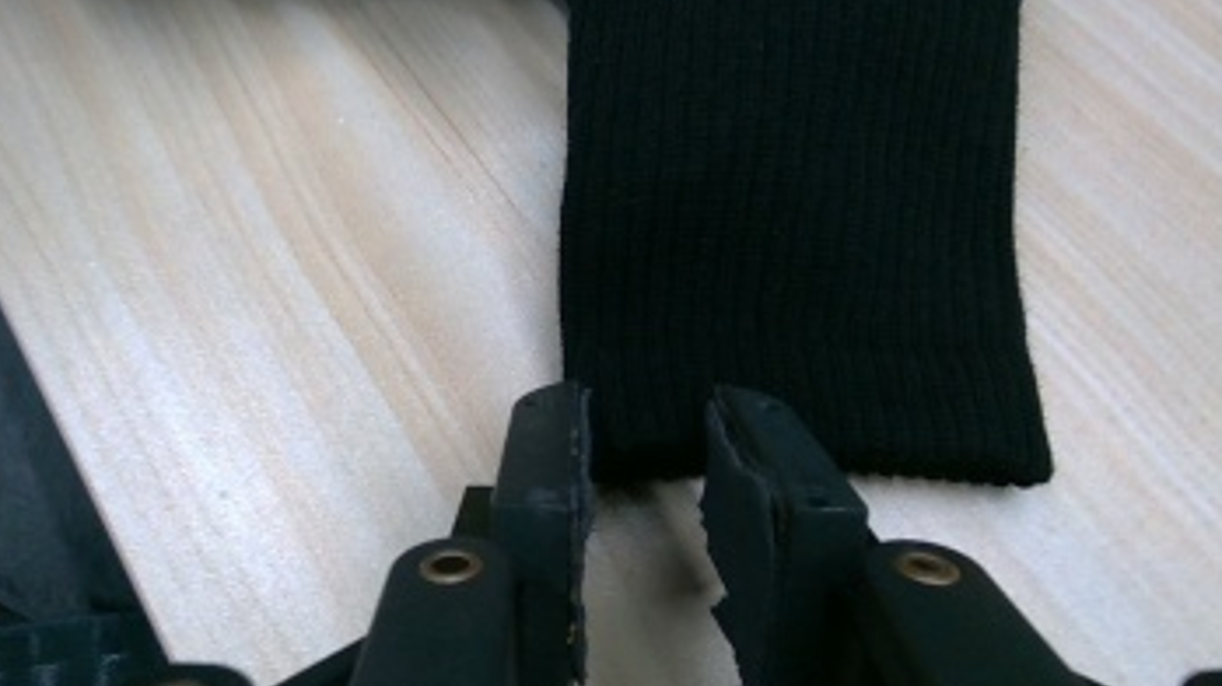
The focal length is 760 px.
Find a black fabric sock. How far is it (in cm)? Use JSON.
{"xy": [789, 201], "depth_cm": 12.7}
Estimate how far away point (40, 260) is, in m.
0.13
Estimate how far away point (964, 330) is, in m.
0.12
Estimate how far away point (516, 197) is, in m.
0.13
